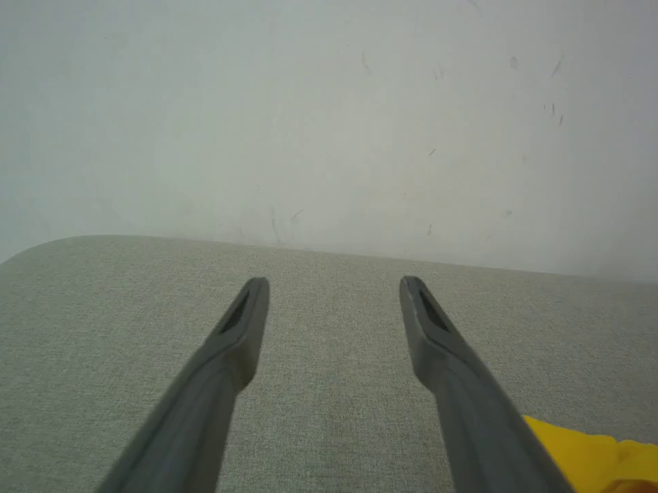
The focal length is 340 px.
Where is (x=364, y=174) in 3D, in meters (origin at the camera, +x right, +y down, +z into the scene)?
(0.055, -0.113, 0.530)

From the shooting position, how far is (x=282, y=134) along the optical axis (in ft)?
1.655

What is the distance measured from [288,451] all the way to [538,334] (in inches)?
9.83

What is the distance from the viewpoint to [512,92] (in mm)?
457

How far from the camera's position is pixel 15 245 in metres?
0.631

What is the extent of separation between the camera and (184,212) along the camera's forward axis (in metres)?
0.580

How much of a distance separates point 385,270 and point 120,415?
282 mm

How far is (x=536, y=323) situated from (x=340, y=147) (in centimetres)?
34.8

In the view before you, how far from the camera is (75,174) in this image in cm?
55.3

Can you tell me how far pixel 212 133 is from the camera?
509mm

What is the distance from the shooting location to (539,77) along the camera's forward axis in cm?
44.6

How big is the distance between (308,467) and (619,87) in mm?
610

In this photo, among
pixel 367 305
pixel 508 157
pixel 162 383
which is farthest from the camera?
pixel 508 157

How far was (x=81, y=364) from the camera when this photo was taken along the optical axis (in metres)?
0.253

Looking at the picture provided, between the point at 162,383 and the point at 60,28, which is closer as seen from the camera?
the point at 162,383

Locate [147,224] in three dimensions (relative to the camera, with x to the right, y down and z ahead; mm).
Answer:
(-314, -38, 597)

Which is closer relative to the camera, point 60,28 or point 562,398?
point 562,398

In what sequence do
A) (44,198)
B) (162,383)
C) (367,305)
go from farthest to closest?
(44,198), (367,305), (162,383)

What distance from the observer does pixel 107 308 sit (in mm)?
313

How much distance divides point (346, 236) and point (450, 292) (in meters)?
0.253

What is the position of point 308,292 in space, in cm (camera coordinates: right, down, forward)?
(-2.2, 4.7, 34.9)

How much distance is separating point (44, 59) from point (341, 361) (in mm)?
576

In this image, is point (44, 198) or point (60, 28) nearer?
point (60, 28)
